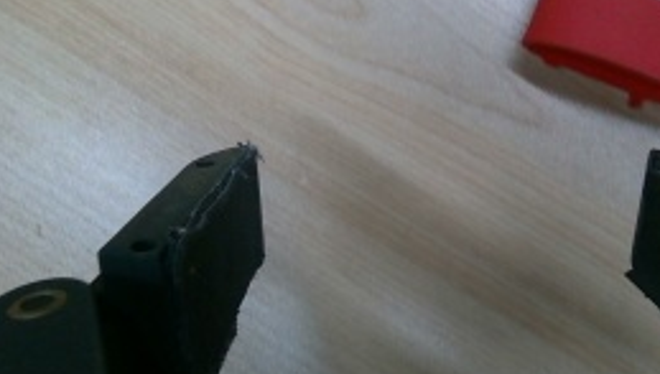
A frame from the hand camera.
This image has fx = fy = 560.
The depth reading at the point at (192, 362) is 7.3 cm.
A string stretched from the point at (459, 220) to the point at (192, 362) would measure 7.0 cm.
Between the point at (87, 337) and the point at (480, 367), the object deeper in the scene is the point at (480, 367).
